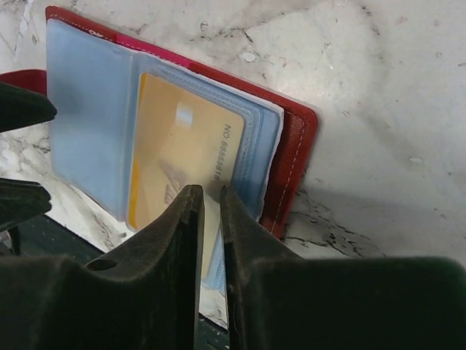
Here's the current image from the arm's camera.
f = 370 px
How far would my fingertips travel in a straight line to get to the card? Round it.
Approx. 3 centimeters.
